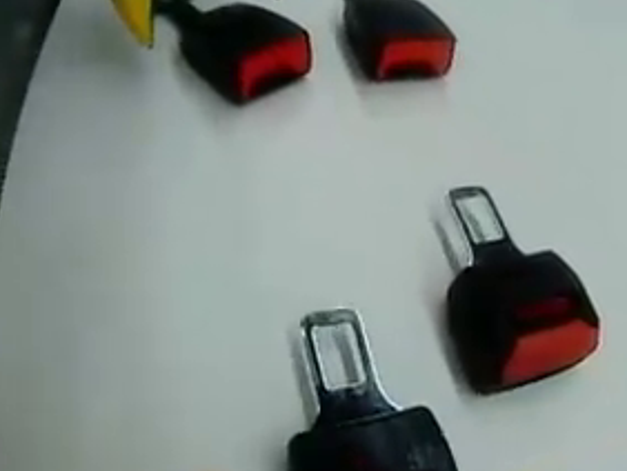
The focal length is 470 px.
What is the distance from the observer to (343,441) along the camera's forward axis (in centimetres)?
13.7

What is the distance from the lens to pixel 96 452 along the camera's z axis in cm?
15.0

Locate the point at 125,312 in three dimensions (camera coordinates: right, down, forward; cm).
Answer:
(-7.9, 3.0, 18.5)

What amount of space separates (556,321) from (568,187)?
12.1 centimetres

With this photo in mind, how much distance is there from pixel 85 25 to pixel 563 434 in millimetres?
413

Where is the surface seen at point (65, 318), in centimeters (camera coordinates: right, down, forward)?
(-10.7, 3.3, 18.1)

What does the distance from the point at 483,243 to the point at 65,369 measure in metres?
0.19

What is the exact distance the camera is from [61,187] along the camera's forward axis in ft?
0.73

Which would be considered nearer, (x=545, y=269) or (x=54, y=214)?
(x=545, y=269)

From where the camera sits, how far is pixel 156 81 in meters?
0.28

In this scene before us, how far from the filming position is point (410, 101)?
0.28 meters

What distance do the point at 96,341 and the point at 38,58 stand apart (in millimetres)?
247

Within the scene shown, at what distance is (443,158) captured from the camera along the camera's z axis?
0.25 m

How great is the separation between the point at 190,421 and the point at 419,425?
0.08 m

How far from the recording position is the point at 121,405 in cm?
16.2

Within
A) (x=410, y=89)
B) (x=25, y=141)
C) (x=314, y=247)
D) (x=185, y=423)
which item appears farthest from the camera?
(x=410, y=89)

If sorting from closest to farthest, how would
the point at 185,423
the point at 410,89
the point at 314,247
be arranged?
the point at 185,423 → the point at 314,247 → the point at 410,89

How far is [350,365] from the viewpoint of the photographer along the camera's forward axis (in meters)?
0.17

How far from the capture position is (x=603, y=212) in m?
0.24

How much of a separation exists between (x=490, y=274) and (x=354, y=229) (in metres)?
0.07

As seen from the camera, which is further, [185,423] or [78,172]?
[78,172]

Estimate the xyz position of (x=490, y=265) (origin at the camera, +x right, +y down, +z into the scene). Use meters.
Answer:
(0.071, 0.011, 0.180)

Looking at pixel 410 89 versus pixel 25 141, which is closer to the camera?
pixel 25 141
